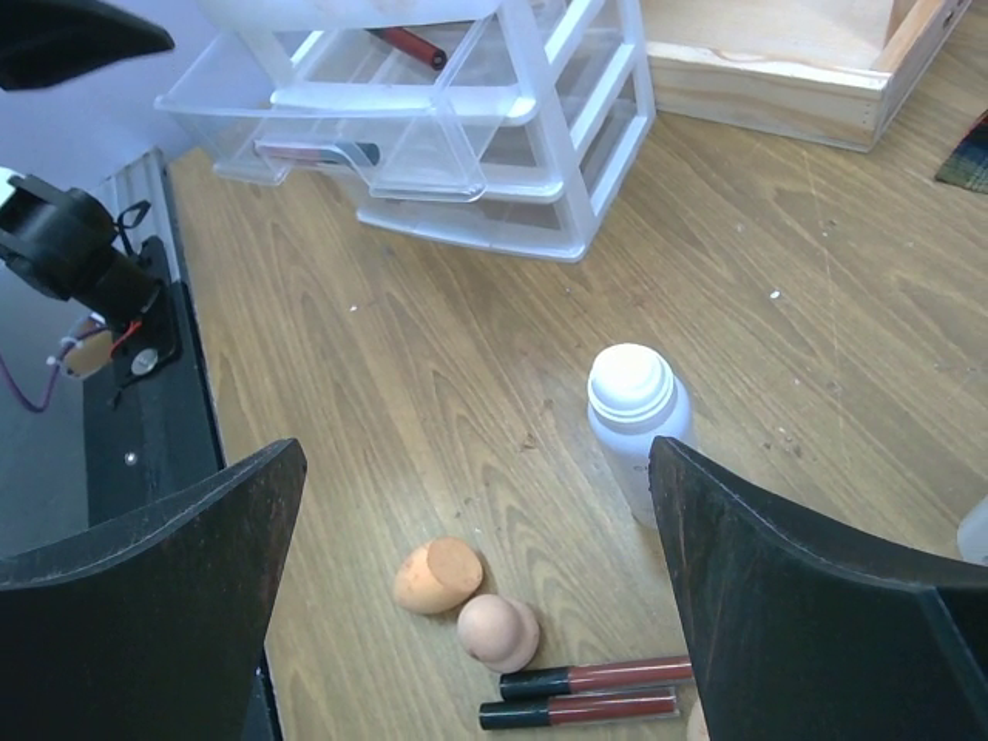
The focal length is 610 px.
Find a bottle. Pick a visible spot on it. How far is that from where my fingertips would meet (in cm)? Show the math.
Where the fingertips would meet: at (473, 454), depth ≈ 14.9 cm
Bottle: at (639, 402), depth ≈ 22.8 cm
Ahead = object depth − fingertip depth = 22.8 − 14.9 = 7.9 cm
Right of the fingertips ≈ 5.9 cm
Down from the fingertips ≈ -0.9 cm
Distance = √(ahead² + right² + down²) = √(7.9² + 5.9² + (-0.9)²) = 9.9 cm
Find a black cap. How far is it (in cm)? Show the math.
Position in the image: (499, 717)
Edge pixels: (479, 717), (548, 713)
Apparent span = √((548 − 479)² + (717 − 713)²) = 69 px
Actual span ≈ 3.8 cm
Distance = focal length × actual span ÷ apparent span = 610 × 3.8 ÷ 69 = 33.6 cm
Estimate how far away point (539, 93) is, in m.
0.352
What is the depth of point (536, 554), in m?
0.364
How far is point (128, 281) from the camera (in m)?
0.579
